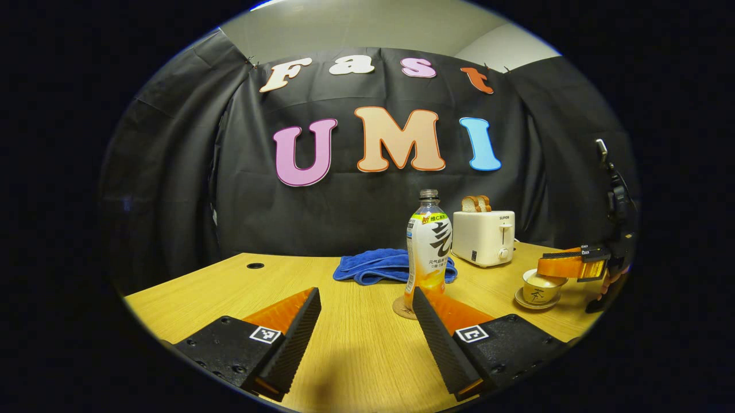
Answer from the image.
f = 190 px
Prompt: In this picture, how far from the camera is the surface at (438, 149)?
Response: 69.1 cm

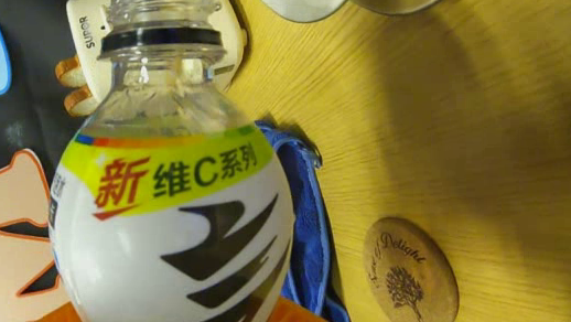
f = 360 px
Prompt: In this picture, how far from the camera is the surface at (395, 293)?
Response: 20.9 cm

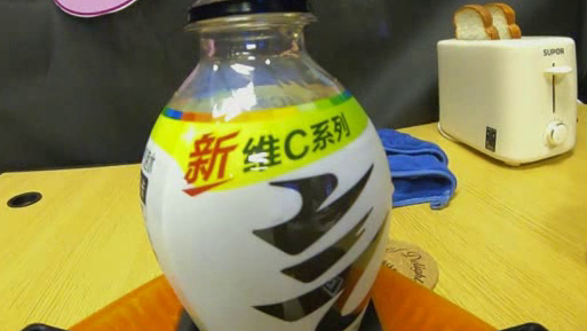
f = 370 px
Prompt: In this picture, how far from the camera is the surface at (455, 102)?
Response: 48.2 cm

